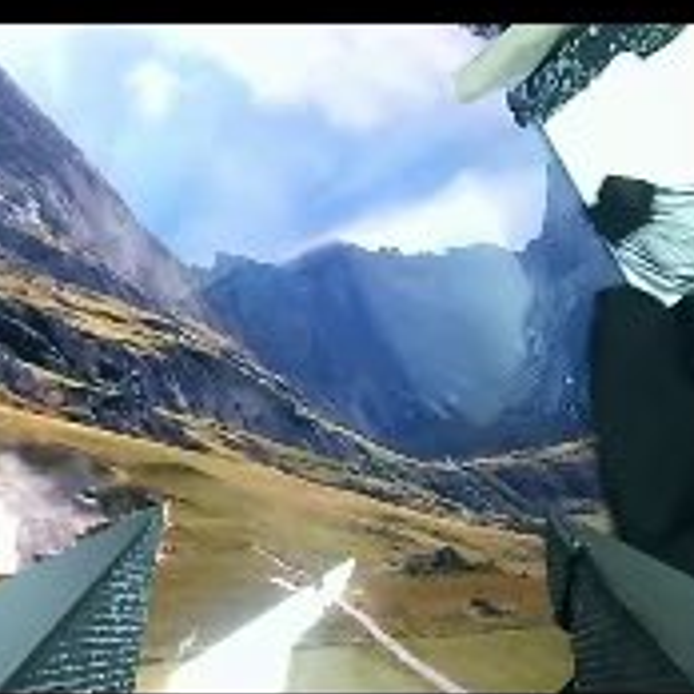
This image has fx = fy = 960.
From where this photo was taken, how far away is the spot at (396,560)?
Around 0.705 meters.
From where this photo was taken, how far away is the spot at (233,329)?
Around 0.683 meters.
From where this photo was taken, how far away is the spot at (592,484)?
Around 0.893 meters.
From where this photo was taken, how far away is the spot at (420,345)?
Around 0.808 meters.
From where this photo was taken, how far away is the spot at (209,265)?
Around 0.686 meters.
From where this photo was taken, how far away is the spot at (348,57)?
Around 0.749 meters.
